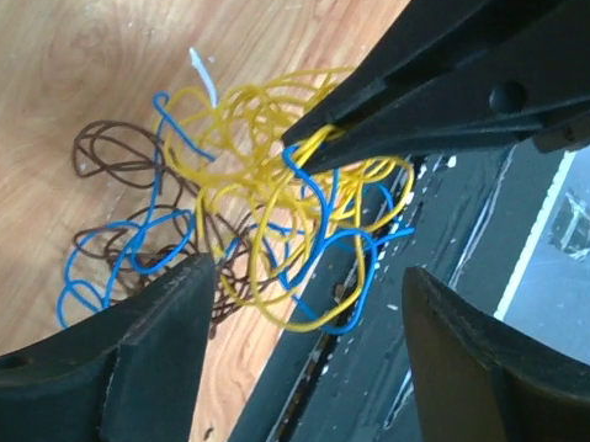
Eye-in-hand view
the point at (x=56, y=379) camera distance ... 0.06 m
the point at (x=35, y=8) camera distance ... 0.23 m
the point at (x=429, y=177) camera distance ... 0.35 m
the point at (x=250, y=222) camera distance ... 0.28 m
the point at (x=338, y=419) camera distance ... 0.34 m
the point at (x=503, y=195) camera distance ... 0.38 m
